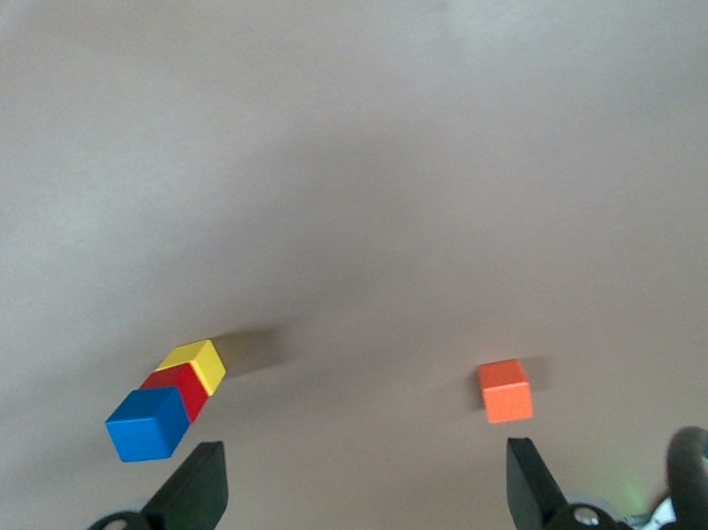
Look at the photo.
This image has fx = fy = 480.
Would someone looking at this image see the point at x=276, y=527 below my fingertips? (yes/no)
Yes.
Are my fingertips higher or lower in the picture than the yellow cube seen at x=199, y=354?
In the picture, the fingertips appear lower than the yellow cube seen at x=199, y=354.
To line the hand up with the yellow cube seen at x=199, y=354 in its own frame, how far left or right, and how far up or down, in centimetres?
Shift 21.0 cm left and 7.5 cm down.
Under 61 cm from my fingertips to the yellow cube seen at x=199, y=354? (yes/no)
yes
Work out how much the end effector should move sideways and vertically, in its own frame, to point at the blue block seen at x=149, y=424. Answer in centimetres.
Move the gripper 21.5 cm left and 11.1 cm down.
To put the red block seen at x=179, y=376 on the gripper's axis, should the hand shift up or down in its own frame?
In the gripper's frame, the vertical direction toward the red block seen at x=179, y=376 is down.
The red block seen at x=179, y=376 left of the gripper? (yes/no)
yes
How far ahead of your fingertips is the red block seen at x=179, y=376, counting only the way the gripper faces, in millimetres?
329 mm forward.
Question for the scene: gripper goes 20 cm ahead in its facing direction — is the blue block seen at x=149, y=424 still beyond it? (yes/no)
yes
